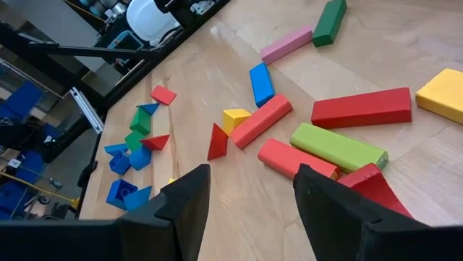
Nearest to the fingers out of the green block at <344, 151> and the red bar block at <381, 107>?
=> The green block.
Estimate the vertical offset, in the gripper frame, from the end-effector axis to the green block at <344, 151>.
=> 0.024 m down.
